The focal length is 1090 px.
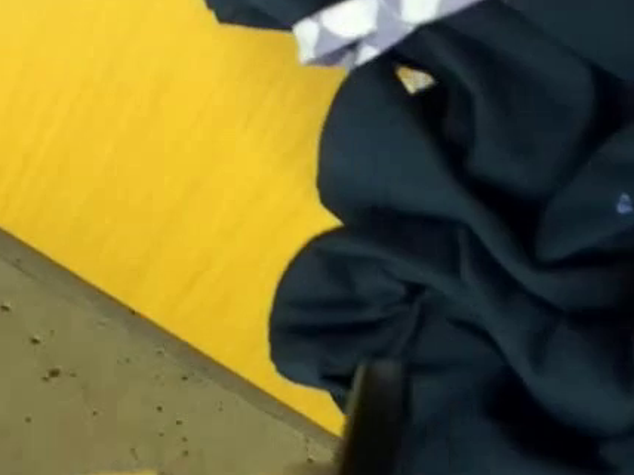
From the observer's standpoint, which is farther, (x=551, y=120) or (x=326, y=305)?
(x=326, y=305)

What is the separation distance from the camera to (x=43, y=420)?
414 millimetres

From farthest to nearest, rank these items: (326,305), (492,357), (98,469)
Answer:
(98,469), (326,305), (492,357)

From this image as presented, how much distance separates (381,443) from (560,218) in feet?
0.346

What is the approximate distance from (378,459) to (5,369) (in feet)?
1.040

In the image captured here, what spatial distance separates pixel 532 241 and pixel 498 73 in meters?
0.037

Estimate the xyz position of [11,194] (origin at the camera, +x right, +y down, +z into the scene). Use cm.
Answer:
(-10.8, -1.5, 42.3)

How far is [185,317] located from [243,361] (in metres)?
0.029

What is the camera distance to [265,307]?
1.359ft

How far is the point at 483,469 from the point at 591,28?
3.94 inches

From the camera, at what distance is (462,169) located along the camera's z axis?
23.3 centimetres

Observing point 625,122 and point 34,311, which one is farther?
point 34,311

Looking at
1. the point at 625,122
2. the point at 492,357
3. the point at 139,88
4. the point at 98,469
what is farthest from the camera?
the point at 98,469

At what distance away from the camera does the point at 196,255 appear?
409 millimetres

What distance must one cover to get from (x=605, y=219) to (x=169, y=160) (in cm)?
19.8

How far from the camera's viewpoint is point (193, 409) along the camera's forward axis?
17.39 inches

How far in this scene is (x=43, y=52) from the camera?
371 mm

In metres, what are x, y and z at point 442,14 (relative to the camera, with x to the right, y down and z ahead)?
(0.023, -0.041, 0.201)

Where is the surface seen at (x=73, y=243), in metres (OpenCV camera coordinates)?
(-0.089, 0.003, 0.430)

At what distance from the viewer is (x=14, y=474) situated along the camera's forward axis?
399mm

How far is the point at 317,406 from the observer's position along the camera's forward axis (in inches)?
17.54

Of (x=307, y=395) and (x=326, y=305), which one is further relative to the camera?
(x=307, y=395)

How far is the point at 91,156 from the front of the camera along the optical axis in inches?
15.53
